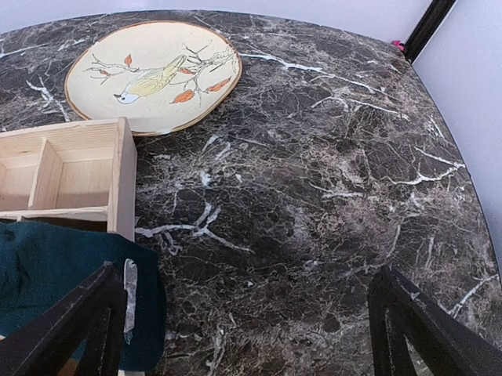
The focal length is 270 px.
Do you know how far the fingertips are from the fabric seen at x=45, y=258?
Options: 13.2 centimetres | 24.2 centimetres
13.2 centimetres

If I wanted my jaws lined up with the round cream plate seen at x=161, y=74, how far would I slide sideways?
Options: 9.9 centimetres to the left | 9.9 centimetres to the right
9.9 centimetres to the left

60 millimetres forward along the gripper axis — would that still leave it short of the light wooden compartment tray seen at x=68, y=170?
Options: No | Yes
Yes

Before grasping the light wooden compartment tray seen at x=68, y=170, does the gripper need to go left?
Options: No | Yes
Yes

